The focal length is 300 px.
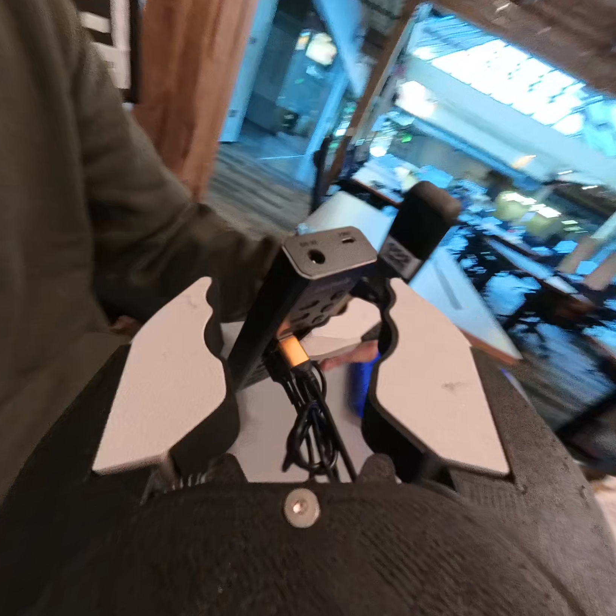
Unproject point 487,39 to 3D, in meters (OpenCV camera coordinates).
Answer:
(2.575, -3.851, 4.264)

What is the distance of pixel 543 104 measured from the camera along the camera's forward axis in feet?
15.371

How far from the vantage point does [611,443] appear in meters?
2.555

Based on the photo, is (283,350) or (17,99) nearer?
(283,350)

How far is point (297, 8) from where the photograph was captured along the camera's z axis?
4.402m

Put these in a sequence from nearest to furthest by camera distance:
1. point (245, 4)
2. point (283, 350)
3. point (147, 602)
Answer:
point (147, 602) → point (283, 350) → point (245, 4)

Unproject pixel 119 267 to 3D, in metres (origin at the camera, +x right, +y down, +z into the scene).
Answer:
(-0.254, -0.055, 0.398)

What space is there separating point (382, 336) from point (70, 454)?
8.8 centimetres

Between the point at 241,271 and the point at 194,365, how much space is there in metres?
0.306

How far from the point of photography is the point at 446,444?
0.215 ft

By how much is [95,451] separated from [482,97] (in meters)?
6.677

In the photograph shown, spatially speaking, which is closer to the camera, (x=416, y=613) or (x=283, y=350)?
(x=416, y=613)

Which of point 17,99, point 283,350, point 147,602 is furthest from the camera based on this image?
point 17,99

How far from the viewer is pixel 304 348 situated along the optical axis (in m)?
0.194

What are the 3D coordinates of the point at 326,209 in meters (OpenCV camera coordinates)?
(0.079, -0.435, 1.323)

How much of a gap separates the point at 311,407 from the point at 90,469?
0.413ft

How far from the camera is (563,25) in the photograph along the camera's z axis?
365.0cm

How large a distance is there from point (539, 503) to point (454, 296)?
3.901 ft

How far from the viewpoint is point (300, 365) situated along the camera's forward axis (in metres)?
0.179

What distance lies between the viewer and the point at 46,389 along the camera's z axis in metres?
0.289

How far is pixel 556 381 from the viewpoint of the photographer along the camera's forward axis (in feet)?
10.291

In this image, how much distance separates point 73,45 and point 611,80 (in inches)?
235.86
